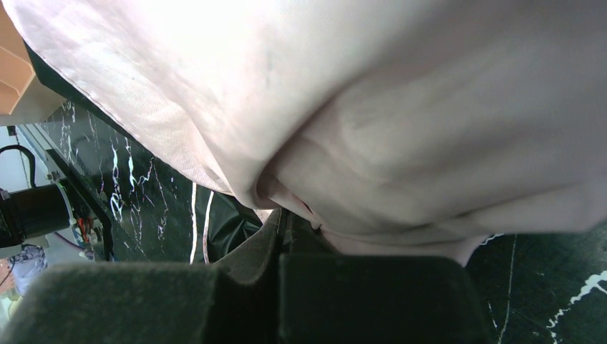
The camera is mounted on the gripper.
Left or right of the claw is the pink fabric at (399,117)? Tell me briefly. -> Right, no doubt.
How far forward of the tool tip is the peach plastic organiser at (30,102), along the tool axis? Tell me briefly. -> Estimated 18.6 cm.
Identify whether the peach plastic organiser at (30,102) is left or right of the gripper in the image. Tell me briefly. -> The peach plastic organiser at (30,102)? left.
